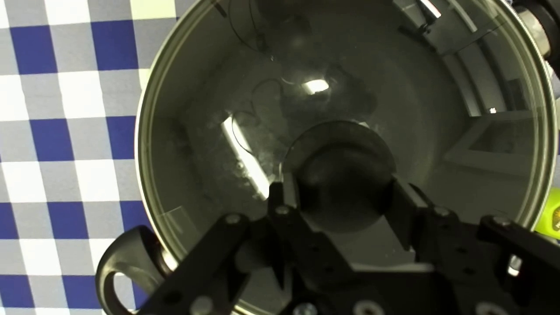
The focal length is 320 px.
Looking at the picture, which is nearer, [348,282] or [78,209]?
[348,282]

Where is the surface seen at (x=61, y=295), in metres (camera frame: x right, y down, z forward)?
(-0.249, 0.154, 0.363)

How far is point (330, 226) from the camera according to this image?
15.9cm

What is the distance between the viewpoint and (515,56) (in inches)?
7.32

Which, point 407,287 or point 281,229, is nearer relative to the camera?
point 407,287

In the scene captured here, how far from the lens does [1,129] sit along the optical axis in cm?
32.4

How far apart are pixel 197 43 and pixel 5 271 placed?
1.198 feet

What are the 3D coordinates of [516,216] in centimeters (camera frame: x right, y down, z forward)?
(14.2, 3.5, 19.5)

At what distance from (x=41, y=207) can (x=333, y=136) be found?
0.34m

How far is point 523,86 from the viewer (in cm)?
19.0

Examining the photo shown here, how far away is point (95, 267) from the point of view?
13.82 inches

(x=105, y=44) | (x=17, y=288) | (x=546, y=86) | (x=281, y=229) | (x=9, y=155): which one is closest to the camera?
(x=281, y=229)

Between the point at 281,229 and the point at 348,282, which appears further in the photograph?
the point at 281,229

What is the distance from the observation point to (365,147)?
16.0cm

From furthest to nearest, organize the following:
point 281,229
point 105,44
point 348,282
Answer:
point 105,44 > point 281,229 > point 348,282

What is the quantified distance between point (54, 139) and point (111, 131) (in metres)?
0.06

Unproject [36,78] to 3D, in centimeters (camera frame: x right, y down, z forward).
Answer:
(-23.5, -7.7, 30.9)

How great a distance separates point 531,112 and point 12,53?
426mm

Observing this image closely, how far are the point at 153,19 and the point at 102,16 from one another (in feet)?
0.16

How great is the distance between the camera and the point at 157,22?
11.28 inches

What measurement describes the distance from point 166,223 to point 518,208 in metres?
0.22

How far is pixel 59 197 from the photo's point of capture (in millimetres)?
336

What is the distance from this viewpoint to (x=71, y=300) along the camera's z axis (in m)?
0.36
